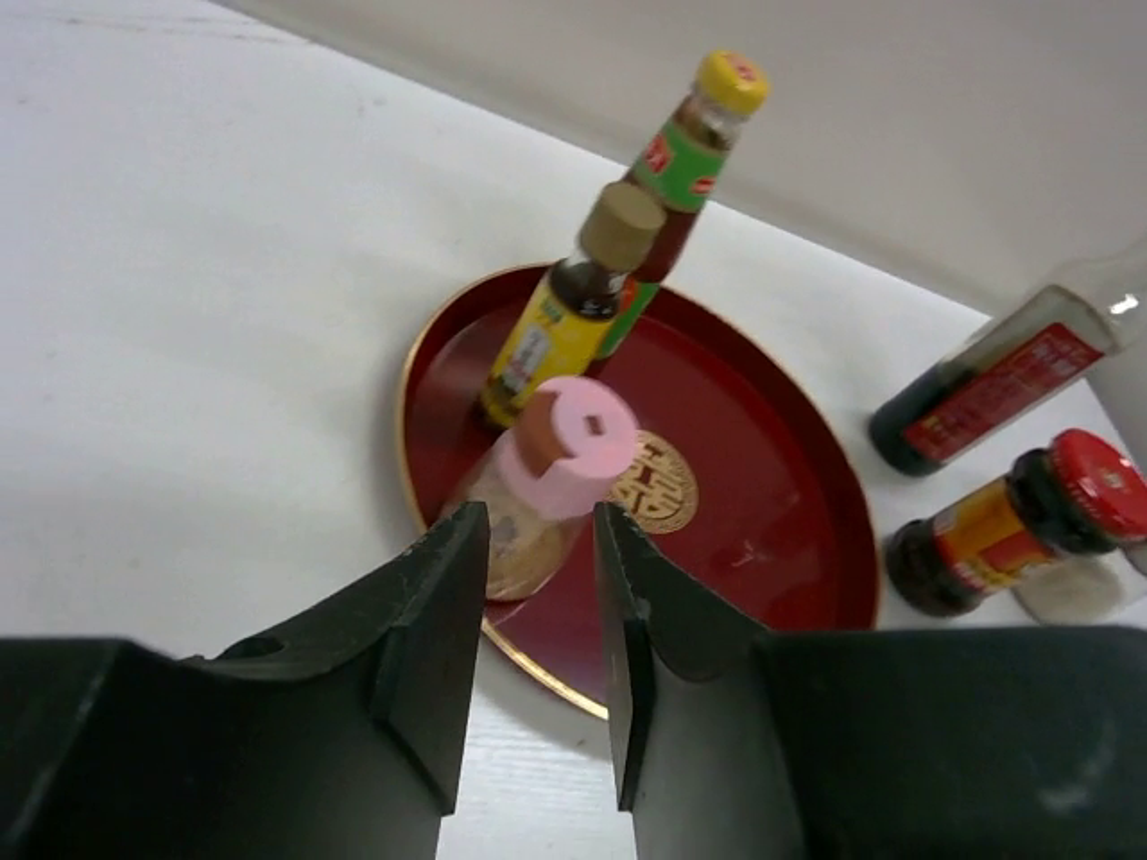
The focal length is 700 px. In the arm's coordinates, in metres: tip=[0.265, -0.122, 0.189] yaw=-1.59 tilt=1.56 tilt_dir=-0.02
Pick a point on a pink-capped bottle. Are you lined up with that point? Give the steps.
Pink-capped bottle: at (556, 464)
Where the gripper would land, going straight down: (358, 736)
Gap right in the image ≈ 0.035 m
Gap up in the image ≈ 0.071 m
Image right, in the arm's axes = (cos(yaw), sin(yaw)) = (cos(-1.59), sin(-1.59)) = (-0.019, -1.000)
Image up, in the arm's axes = (-sin(yaw), cos(yaw)) = (1.000, -0.019)
Move = gap right × image right + gap up × image up = 0.035 × (-0.019, -1.000) + 0.071 × (1.000, -0.019) = (0.070, -0.036) m
Target = tip + move = (0.265, -0.122) + (0.070, -0.036) = (0.335, -0.158) m
Distance to move = √(0.070² + (-0.036)²) = 0.079 m
Lined up (within 0.02 m)? 0.079 ≥ 0.02, so no
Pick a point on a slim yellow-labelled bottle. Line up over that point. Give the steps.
Slim yellow-labelled bottle: at (563, 323)
Where the gripper would land, going straight down: (358, 736)
Gap right in the image ≈ 0.040 m
Gap up in the image ≈ 0.155 m
Image right, in the arm's axes = (cos(yaw), sin(yaw)) = (cos(-1.59), sin(-1.59)) = (-0.019, -1.000)
Image up, in the arm's axes = (-sin(yaw), cos(yaw)) = (1.000, -0.019)
Move = gap right × image right + gap up × image up = 0.040 × (-0.019, -1.000) + 0.155 × (1.000, -0.019) = (0.154, -0.043) m
Target = tip + move = (0.265, -0.122) + (0.154, -0.043) = (0.419, -0.165) m
Distance to move = √(0.154² + (-0.043)²) = 0.160 m
Lined up before the move (within 0.02 m)? 0.160 ≥ 0.02, so no
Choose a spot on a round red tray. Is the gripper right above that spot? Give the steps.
Round red tray: at (742, 488)
Where the gripper would land, going straight down: (358, 736)
Gap right in the image ≈ 0.208 m
Gap up in the image ≈ 0.171 m
Image right, in the arm's axes = (cos(yaw), sin(yaw)) = (cos(-1.59), sin(-1.59)) = (-0.019, -1.000)
Image up, in the arm's axes = (-sin(yaw), cos(yaw)) = (1.000, -0.019)
Move = gap right × image right + gap up × image up = 0.208 × (-0.019, -1.000) + 0.171 × (1.000, -0.019) = (0.167, -0.211) m
Target = tip + move = (0.265, -0.122) + (0.167, -0.211) = (0.432, -0.333) m
Distance to move = √(0.167² + (-0.211)²) = 0.269 m
Lined up (within 0.02 m)? 0.269 ≥ 0.02, so no
